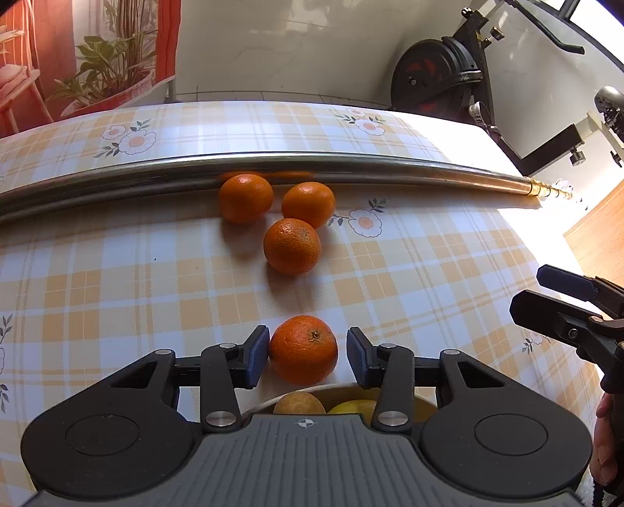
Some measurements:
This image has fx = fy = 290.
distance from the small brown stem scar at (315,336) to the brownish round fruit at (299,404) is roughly four centimetres
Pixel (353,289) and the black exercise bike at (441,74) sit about one hundred fourteen centimetres from each other.
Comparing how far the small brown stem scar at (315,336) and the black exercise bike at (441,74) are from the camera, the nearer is the small brown stem scar.
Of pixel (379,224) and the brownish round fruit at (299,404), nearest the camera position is the brownish round fruit at (299,404).
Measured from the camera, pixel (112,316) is fifteen centimetres away.
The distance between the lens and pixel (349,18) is ninety-four centimetres.
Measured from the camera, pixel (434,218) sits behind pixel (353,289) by six centimetres.
